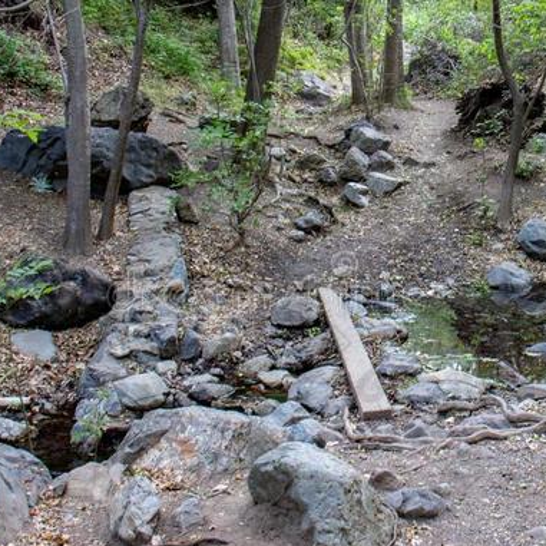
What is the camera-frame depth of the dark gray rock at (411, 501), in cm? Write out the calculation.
Edges: (385, 502), (446, 502)
Actual size across the line of sight ≈ 33.9 cm
Size in pixels = 446 - 385 = 61 px
Focal length ≈ 750 px
Distance = focal length * actual size / size in pixels = 750 * 33.9 / 61 = 416.8 cm
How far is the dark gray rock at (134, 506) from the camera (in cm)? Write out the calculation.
Edges: (135, 475), (135, 544)
Actual size across the line of sight ≈ 39.1 cm
Size in pixels = 544 - 475 = 69 px
Distance = focal length * actual size / size in pixels = 750 * 39.1 / 69 = 425.0 cm
